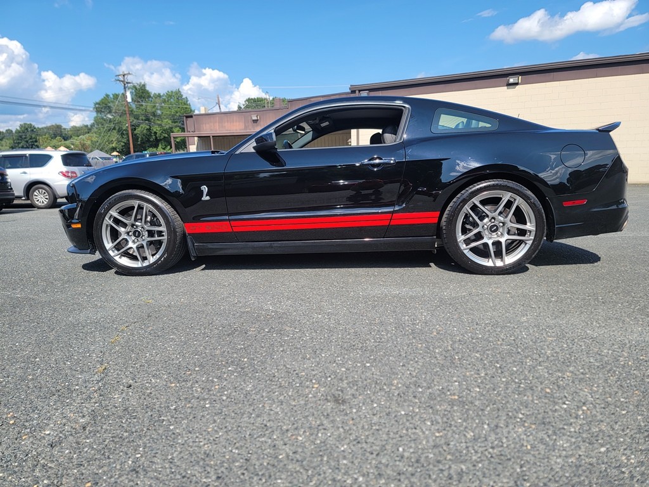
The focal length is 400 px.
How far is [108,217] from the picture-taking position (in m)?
3.66

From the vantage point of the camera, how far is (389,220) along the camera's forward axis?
11.3ft

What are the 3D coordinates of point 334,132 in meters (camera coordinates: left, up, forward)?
(-0.11, 1.24, 4.53)

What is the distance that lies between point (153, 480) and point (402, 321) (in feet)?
5.25

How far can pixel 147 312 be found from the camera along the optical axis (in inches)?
110

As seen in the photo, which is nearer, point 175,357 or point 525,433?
point 525,433

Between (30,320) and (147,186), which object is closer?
(30,320)

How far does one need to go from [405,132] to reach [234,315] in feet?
6.86

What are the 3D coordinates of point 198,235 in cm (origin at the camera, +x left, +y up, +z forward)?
(113, 7, 361)

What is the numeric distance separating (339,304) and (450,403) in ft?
4.07

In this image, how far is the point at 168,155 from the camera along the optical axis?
3.86 metres

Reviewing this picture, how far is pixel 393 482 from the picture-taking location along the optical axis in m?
1.32

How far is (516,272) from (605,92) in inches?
494

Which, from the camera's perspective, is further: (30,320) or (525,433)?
(30,320)

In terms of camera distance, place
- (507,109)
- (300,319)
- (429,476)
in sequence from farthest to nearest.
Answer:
(507,109) → (300,319) → (429,476)

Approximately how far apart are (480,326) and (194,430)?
1672 mm

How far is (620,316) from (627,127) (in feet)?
43.8

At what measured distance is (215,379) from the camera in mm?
1934

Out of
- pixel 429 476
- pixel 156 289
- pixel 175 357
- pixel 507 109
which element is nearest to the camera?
pixel 429 476

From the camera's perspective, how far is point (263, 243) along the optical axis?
11.8 ft

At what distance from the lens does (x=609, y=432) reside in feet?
4.92

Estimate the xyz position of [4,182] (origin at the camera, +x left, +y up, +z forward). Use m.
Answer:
(7.56, 1.43, 9.55)

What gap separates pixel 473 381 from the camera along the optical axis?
6.04 ft
